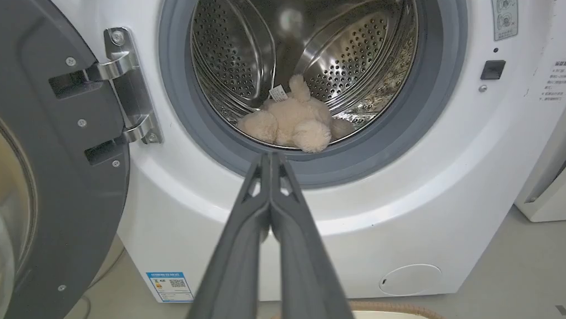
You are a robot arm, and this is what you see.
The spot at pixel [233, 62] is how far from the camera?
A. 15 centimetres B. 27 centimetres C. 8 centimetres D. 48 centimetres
D.
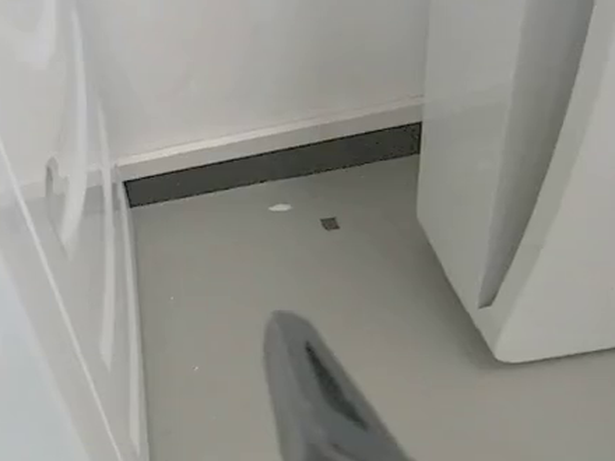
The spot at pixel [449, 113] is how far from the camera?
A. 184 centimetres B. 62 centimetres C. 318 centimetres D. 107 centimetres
B.
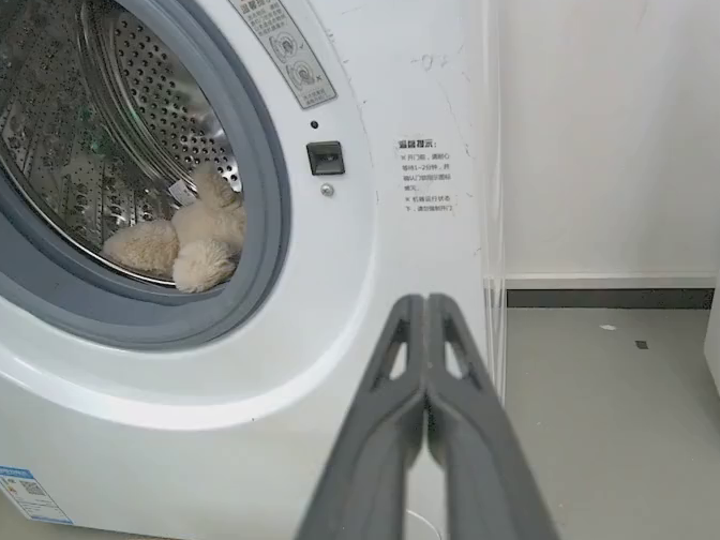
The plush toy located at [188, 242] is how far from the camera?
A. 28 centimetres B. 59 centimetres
B.
